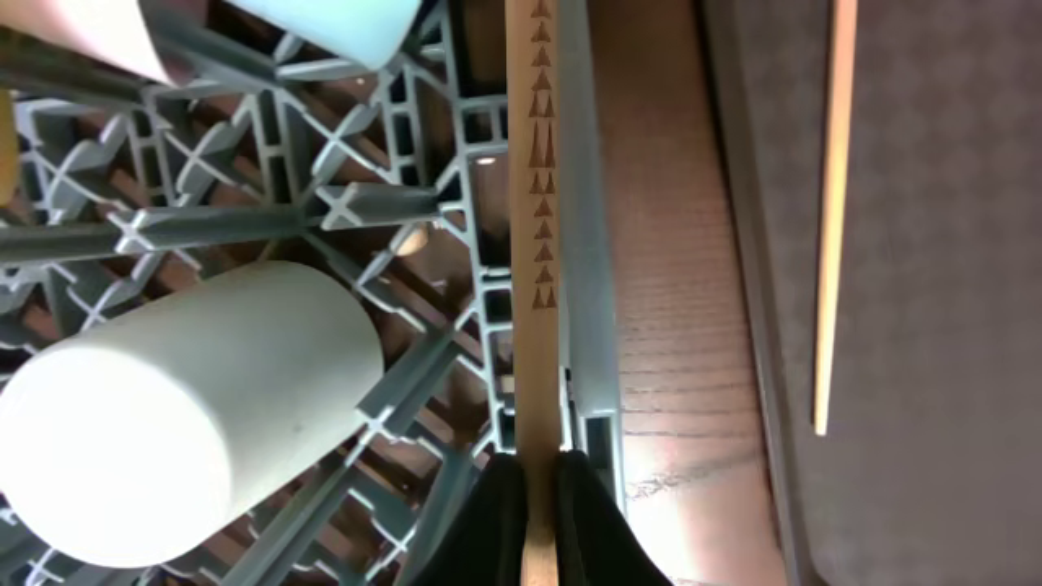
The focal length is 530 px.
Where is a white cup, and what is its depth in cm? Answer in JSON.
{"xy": [175, 409], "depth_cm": 11.7}
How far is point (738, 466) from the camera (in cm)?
22.2
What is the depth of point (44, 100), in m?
0.196
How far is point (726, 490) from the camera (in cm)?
22.5
